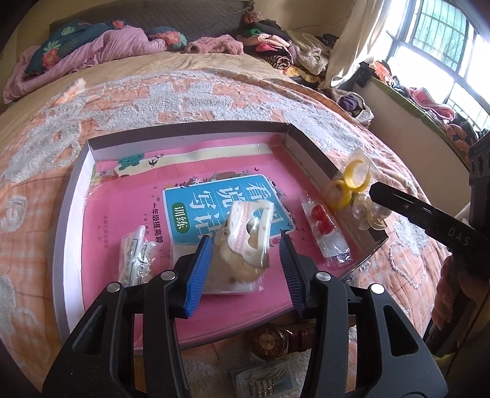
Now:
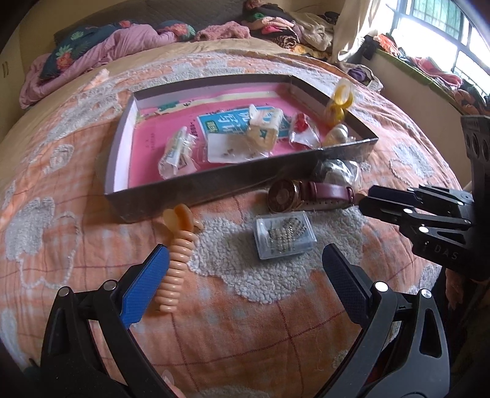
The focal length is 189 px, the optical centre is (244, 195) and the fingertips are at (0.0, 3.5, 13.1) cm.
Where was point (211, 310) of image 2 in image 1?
out of view
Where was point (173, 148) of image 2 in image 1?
[127, 279]
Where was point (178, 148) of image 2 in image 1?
[132, 280]
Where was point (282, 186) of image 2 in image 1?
[267, 332]
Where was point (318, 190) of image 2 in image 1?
[310, 340]
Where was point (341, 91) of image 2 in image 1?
[354, 167]
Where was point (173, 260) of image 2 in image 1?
out of view
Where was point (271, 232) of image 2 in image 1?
[250, 385]
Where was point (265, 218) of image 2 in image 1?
[245, 371]
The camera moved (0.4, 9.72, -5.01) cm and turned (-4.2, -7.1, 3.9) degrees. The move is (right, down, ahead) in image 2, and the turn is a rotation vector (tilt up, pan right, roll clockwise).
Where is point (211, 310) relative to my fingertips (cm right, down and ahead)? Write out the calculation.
In image 1: out of view, so can't triangulate
Depth ≈ 11.3 cm
Right of the camera ≈ -2.3 cm
Down from the camera ≈ 8.0 cm
From the fingertips = (right, down, depth) - fingertips = (-2.3, 8.0, 11.3) - (0.0, 3.5, 13.1) = (-2.3, 4.5, -1.8) cm
Between the fingers? no
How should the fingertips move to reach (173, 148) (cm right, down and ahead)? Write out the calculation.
In image 1: (127, 279)
Lens distortion: too large to triangulate
Depth ≈ 16.3 cm
Right of the camera ≈ -6.6 cm
Down from the camera ≈ -4.4 cm
From the fingertips = (right, down, depth) - fingertips = (-6.6, -4.4, 16.3) - (0.0, 3.5, 13.1) = (-6.6, -7.9, 3.2) cm
Between the fingers? no
